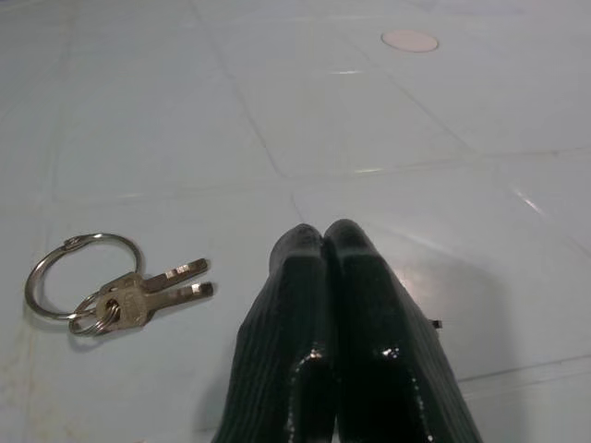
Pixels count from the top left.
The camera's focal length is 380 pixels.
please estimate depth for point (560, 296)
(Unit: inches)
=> I'd estimate 5.7in.
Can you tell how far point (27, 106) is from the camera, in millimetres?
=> It's about 227mm away.
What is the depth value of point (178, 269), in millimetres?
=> It's 146mm away.
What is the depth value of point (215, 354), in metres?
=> About 0.125m from the camera.
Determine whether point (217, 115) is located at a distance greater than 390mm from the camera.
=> no
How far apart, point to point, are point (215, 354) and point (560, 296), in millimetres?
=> Close to 129mm.
